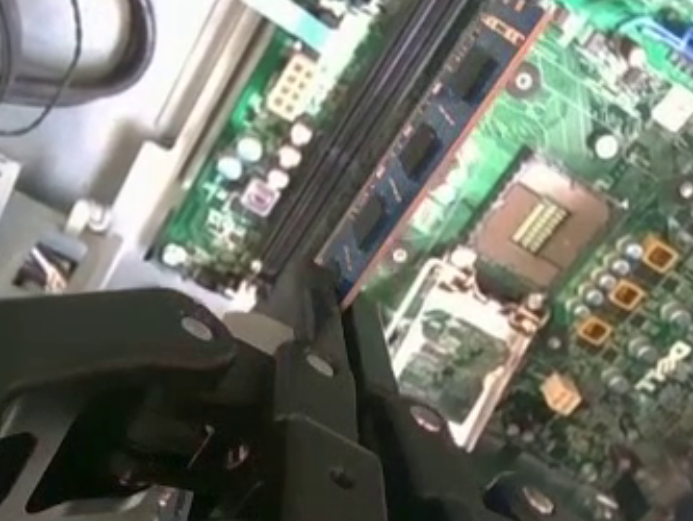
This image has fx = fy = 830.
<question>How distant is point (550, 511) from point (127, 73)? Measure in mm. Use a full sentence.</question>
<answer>The 3D distance between point (127, 73) and point (550, 511) comes to 227 mm.</answer>
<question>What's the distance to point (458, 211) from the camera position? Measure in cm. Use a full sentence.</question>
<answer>Relative to the camera, point (458, 211) sits at a depth of 30.8 cm.</answer>
